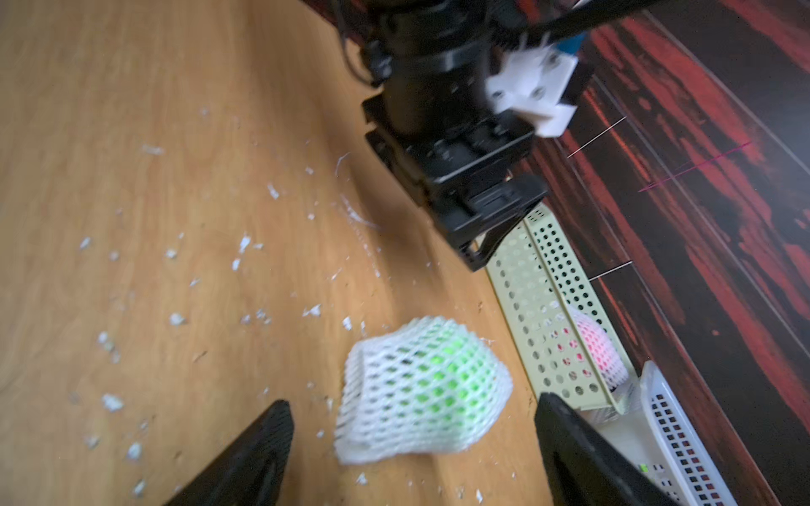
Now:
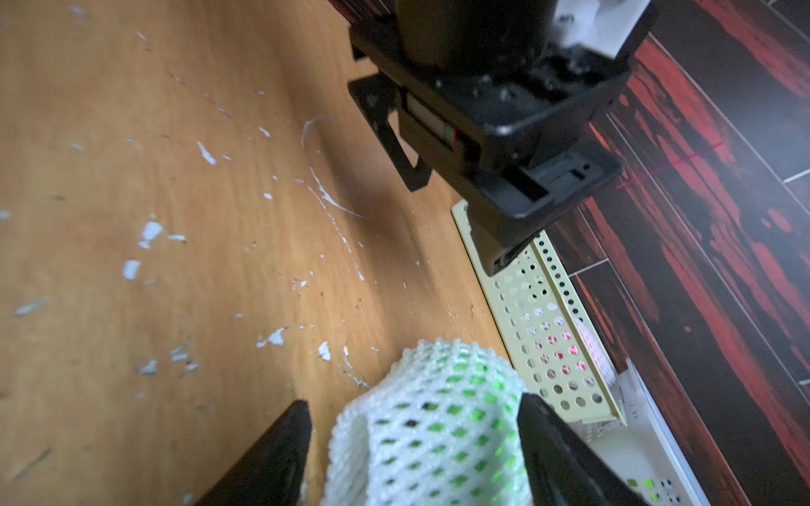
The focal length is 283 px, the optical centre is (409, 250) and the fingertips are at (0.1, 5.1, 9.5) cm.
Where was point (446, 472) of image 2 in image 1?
[411, 390]
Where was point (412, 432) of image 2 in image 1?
[389, 363]
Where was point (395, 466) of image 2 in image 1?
[377, 379]
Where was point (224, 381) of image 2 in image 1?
[284, 332]
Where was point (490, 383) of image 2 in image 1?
[451, 342]
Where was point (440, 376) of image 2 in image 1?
[416, 335]
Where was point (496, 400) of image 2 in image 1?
[454, 352]
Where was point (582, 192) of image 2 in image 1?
[508, 211]
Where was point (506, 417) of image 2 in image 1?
[460, 364]
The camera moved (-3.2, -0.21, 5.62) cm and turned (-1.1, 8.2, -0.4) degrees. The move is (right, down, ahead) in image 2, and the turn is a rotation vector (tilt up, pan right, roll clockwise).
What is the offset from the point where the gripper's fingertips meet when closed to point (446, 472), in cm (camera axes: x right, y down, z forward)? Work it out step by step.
Match in image 1: (411, 390)
Lens distortion: small
With the camera's turn undone = (411, 390) rotated by (1.1, -8.2, 0.4) degrees = (369, 384)
Shift in y = 384 - 472 = -88 px
Pixels from centre = 384 - 250 = 134 px
Depth = (focal length * move down - pixels from centre * move ahead) / shift = (283 * (-0.21) - 134 * 5.62) / (-88) = (-59.43 - 753.08) / (-88) = -812.51 / (-88) = 9.2 cm
Right of the camera ≈ 1.2 cm
Down from the camera ≈ 6.7 cm
Offset = (right, down, depth) - fingertips = (1.2, 6.7, 9.2) - (0.1, 5.1, 9.5) = (1.1, 1.6, -0.3) cm
If I closed now, would that point be between the fingertips? maybe
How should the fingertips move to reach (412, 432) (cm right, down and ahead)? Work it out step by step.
Match in image 1: (389, 363)
Lens distortion: small
With the camera's turn undone = (389, 363) rotated by (1.1, -8.2, 0.4) degrees = (347, 359)
Shift in y = 359 - 432 = -73 px
Pixels from centre = 359 - 250 = 109 px
Depth = (focal length * move down - pixels from centre * move ahead) / shift = (283 * (-0.21) - 109 * 5.62) / (-73) = (-59.43 - 612.58) / (-73) = -672.01 / (-73) = 9.2 cm
Right of the camera ≈ 0.1 cm
Down from the camera ≈ 5.5 cm
Offset = (right, down, depth) - fingertips = (0.1, 5.5, 9.2) - (0.1, 5.1, 9.5) = (0.0, 0.4, -0.3) cm
If I closed now, would that point be between the fingertips? yes
